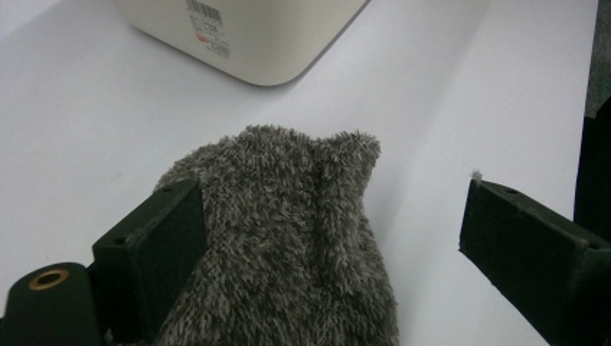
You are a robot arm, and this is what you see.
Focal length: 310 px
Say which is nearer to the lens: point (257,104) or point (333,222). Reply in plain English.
Looks like point (333,222).
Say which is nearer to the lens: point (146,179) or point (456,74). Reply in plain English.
Looks like point (146,179).
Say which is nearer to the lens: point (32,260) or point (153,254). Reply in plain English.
Looks like point (153,254).
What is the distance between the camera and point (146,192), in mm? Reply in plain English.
The depth is 191 millimetres.
